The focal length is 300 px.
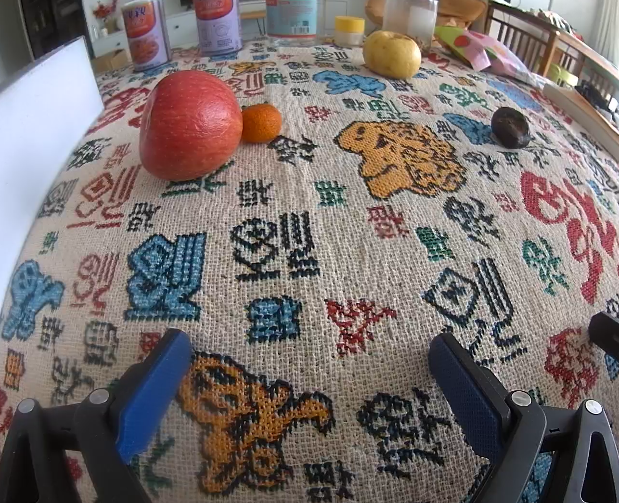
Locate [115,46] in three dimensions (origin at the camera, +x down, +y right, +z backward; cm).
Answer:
(-185.0, -174.9, -177.3)

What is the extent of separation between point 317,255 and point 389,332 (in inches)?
1.87

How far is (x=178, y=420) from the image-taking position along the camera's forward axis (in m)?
0.091

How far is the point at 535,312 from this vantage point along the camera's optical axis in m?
0.117

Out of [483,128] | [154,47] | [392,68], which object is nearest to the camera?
[483,128]

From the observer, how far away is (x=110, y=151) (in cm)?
19.7

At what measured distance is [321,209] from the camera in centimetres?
15.5

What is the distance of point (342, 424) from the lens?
0.092m

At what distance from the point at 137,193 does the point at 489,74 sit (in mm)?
504

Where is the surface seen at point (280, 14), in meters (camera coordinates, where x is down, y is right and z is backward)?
(-0.328, -0.040, -0.314)

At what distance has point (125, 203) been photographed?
15.9 cm

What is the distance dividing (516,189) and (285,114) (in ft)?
0.605

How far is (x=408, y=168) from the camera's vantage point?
0.177m

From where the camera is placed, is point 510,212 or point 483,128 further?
point 483,128

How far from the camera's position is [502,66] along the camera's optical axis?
1.089 ft

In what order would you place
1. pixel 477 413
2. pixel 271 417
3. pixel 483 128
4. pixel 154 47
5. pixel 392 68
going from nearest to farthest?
1. pixel 477 413
2. pixel 271 417
3. pixel 483 128
4. pixel 392 68
5. pixel 154 47

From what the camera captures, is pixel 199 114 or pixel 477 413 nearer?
pixel 477 413

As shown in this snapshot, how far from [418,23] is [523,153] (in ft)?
0.950

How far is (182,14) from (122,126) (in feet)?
8.439

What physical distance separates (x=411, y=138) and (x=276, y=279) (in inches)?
5.95

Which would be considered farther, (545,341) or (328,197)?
(328,197)

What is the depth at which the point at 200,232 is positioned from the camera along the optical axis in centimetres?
14.5

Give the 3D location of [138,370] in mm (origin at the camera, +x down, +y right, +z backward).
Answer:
(37, -53, -76)
